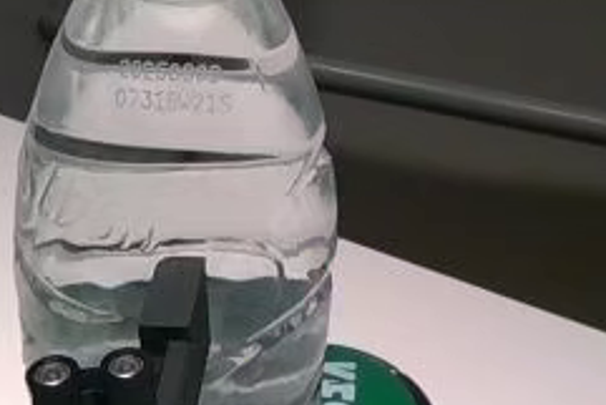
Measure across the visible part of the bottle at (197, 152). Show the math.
Actual size ≈ 5.6 cm
Opposite edges: (21, 146), (330, 158)
Size in pixels = √((330 − 21)² + (158 − 146)²) = 309 px
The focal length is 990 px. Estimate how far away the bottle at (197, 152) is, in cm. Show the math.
Depth = focal length × actual size / size in pixels = 990 × 5.6 / 309 = 17.9 cm
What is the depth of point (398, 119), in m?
0.959
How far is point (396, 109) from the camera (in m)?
0.956
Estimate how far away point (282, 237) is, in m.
0.178
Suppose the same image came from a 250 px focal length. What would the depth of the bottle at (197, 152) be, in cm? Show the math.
Depth = focal length × actual size / size in pixels = 250 × 5.6 / 309 = 4.5 cm
